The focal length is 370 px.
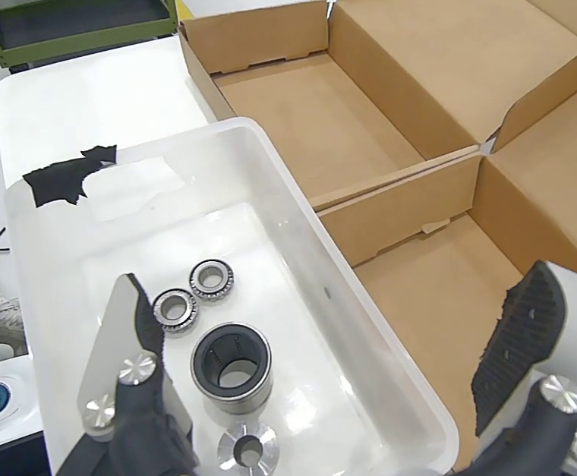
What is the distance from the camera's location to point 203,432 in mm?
273

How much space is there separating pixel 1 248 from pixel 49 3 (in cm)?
105.6

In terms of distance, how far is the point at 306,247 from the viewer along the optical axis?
0.292m

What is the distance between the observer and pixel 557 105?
12.58 inches

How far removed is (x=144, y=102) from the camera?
1.566 feet

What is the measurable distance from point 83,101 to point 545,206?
534 mm

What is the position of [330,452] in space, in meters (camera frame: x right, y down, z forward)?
(0.029, 0.161, 0.264)

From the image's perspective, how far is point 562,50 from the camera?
0.384 m

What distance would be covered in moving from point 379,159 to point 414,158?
0.143ft

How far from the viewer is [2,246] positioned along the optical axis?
1.035m

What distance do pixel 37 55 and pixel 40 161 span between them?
124.2 cm

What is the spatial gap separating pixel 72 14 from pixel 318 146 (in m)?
1.510

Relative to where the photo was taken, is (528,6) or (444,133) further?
(528,6)

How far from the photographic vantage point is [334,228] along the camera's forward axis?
31.1 cm

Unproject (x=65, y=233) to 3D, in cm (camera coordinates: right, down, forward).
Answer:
(-19.2, -0.4, 33.1)

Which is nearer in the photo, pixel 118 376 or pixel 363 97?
pixel 118 376

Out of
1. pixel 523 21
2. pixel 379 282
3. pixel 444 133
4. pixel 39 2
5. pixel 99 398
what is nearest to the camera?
pixel 99 398

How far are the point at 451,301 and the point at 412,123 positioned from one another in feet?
0.728

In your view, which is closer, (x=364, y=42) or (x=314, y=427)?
(x=314, y=427)

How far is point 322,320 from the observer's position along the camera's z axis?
316 mm

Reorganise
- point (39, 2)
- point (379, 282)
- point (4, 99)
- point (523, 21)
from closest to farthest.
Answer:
point (379, 282)
point (523, 21)
point (4, 99)
point (39, 2)

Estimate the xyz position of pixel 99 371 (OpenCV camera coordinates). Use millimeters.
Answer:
(-46, 32, 91)

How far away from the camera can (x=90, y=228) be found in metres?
0.339
